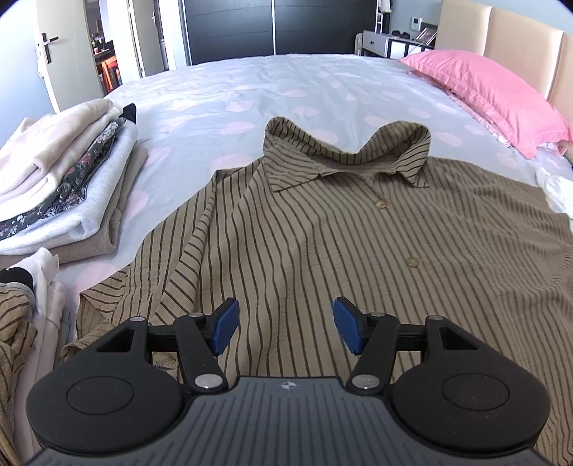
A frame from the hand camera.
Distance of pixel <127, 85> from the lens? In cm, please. Around 101.5 cm
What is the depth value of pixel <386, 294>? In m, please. Around 0.255 m
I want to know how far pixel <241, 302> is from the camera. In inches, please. Around 9.8 in
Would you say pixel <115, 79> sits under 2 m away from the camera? No
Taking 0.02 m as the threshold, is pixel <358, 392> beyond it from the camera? Yes
